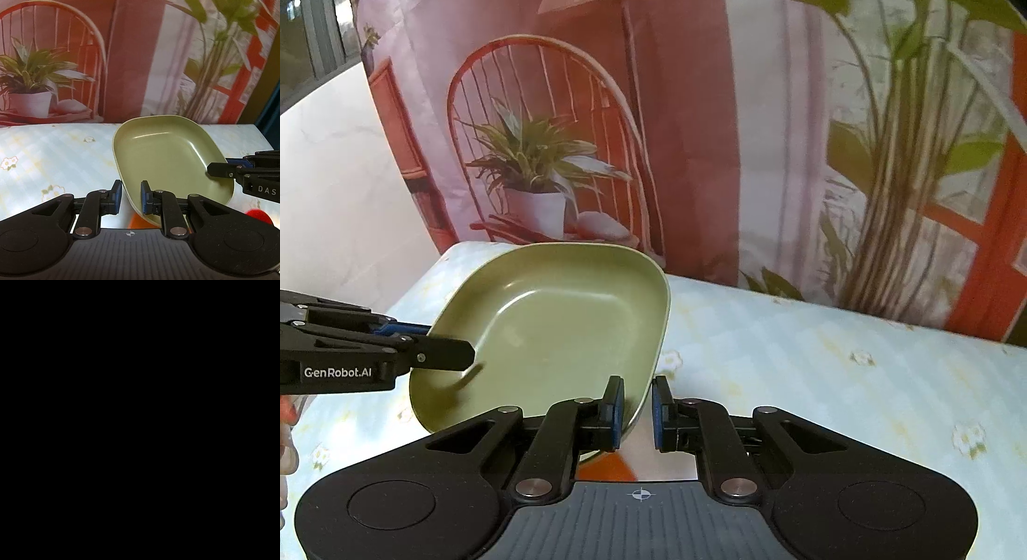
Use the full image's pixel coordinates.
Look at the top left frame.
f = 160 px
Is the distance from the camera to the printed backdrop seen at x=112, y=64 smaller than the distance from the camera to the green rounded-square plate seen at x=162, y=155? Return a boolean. False
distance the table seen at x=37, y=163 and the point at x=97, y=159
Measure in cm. 13.0 cm
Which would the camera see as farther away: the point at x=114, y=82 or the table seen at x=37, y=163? The point at x=114, y=82
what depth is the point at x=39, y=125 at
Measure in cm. 36.5 cm
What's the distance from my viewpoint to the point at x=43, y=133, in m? 0.341 m
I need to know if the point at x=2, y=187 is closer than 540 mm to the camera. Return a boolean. True
